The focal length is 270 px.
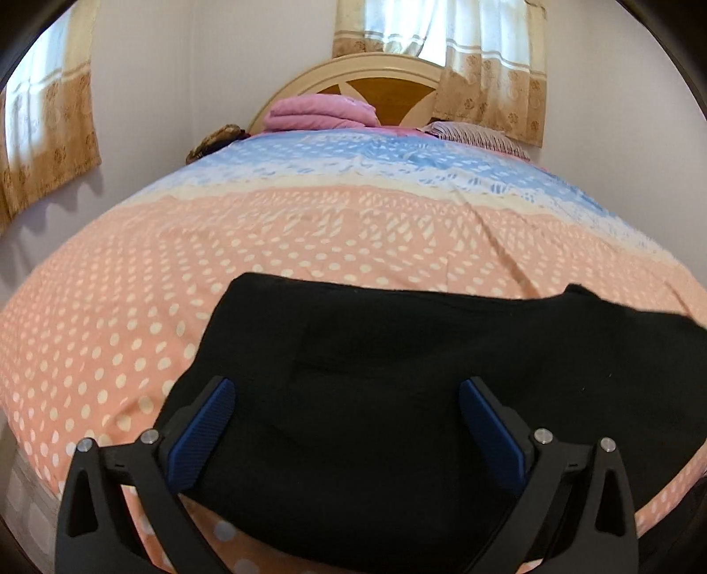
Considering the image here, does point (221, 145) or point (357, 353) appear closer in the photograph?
point (357, 353)

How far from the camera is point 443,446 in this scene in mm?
87

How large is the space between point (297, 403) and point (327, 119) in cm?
136.9

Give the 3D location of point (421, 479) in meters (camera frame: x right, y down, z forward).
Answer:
(0.027, 0.062, 0.078)

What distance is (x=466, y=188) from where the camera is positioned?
1.296ft

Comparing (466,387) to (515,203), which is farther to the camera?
(515,203)

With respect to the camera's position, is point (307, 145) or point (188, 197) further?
point (307, 145)

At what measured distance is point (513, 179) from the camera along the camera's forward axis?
21.82 inches

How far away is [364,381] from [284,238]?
16.9 cm

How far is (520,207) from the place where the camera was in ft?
1.162

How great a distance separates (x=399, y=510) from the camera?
0.228 feet

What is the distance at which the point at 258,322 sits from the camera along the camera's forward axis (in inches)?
4.91

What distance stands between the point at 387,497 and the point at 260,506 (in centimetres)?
4.2

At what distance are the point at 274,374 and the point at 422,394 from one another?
0.203 feet

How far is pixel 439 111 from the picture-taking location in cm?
129.8

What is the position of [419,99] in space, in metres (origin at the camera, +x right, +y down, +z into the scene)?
(0.458, -1.263, 1.291)

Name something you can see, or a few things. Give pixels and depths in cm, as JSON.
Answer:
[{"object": "orange dotted bed cover", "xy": [133, 309], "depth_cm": 15.8}, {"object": "wooden headboard", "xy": [380, 77], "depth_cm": 122.9}, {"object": "striped pillow", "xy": [477, 135], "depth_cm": 118.1}, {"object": "folded pink blanket", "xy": [323, 111], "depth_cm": 109.2}, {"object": "black pants", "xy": [398, 353], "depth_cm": 11.8}]

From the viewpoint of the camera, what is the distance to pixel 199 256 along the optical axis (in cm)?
21.2
